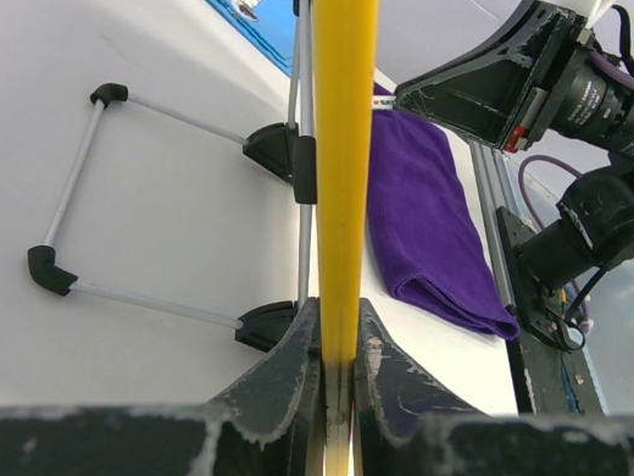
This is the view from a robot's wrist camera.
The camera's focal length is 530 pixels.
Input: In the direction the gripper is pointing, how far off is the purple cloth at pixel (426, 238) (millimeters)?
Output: 206
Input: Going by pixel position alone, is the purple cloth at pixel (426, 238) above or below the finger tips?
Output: above
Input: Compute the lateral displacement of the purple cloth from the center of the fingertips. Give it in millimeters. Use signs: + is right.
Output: 72
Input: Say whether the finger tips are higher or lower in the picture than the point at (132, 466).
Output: higher
